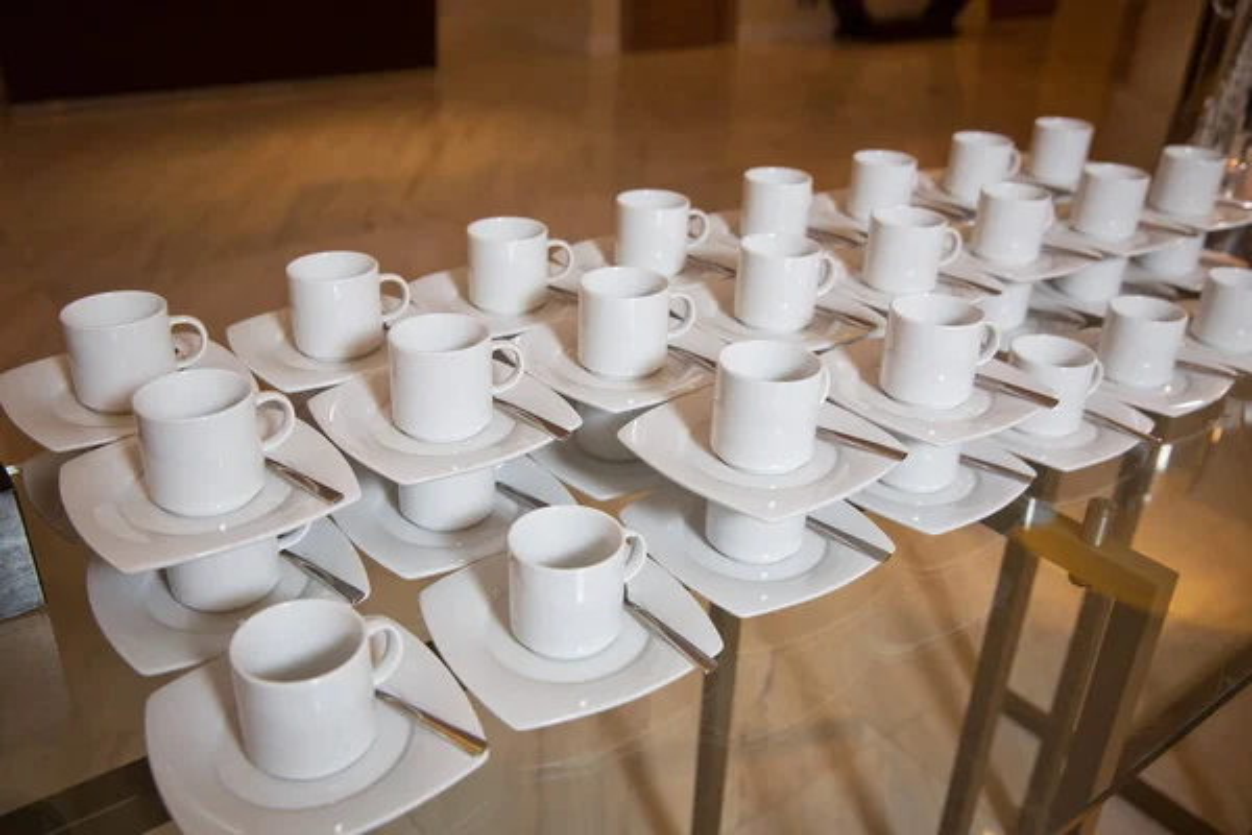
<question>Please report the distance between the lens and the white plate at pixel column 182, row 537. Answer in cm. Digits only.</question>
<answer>84.7</answer>
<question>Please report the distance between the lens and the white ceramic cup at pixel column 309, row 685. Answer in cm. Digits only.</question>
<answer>75.9</answer>
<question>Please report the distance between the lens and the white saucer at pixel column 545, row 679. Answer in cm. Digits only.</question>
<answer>84.6</answer>
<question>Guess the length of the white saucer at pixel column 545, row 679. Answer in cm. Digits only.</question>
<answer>14.1</answer>
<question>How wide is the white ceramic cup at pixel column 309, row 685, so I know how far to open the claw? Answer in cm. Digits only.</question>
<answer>7.0</answer>
